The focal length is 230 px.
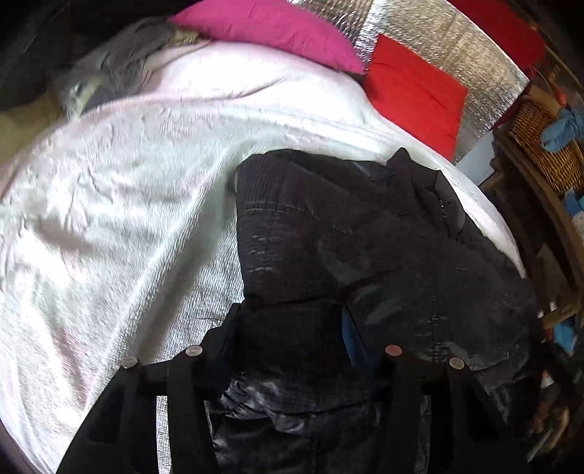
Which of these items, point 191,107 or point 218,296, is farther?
point 191,107

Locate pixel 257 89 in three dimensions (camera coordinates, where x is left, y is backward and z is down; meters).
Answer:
(0.067, -0.360, -0.323)

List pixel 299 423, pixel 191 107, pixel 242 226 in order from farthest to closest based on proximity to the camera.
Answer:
pixel 191 107
pixel 242 226
pixel 299 423

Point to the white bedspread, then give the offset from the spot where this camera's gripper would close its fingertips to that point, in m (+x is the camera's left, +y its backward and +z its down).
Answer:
(109, 219), offset (0.162, -0.021, -0.063)

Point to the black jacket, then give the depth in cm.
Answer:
(364, 256), 17.2 cm

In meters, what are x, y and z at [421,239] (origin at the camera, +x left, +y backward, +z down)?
(-0.138, -0.207, -0.012)

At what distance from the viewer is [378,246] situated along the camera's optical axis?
18.1 centimetres

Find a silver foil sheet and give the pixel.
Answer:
[456, 54]

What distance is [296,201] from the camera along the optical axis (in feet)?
0.58

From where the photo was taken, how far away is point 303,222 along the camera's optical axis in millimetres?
168

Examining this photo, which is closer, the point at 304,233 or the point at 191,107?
the point at 304,233

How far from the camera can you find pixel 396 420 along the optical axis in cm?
4.3

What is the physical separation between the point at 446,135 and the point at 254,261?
2.722 ft

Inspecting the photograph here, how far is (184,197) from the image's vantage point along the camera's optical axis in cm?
18.0

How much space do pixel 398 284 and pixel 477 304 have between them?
120 mm

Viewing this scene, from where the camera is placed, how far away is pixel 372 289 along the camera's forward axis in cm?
16.1

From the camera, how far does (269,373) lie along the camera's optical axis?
0.11m

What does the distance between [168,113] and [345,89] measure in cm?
37.4

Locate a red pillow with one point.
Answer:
(412,91)

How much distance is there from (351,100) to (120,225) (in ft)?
1.62

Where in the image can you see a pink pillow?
(266, 29)

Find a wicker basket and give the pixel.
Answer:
[536,147]

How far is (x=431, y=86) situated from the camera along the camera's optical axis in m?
0.52
